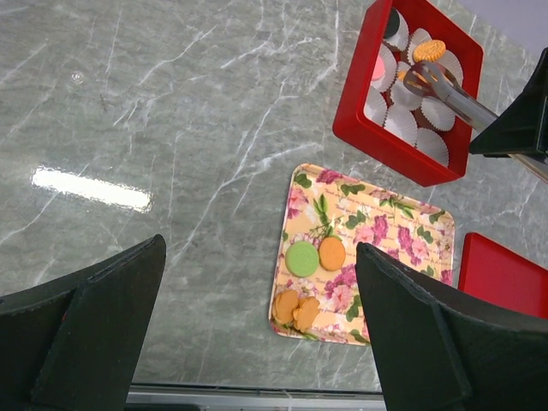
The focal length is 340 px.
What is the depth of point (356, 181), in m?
0.46
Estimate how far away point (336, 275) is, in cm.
43.8
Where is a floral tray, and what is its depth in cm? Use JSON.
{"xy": [330, 203], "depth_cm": 45.1}
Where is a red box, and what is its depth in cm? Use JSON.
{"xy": [354, 128], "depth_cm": 44.1}
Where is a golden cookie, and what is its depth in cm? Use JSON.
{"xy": [429, 50], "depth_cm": 53.5}
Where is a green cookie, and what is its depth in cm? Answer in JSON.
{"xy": [301, 256], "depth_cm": 41.5}
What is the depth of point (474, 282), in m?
0.55
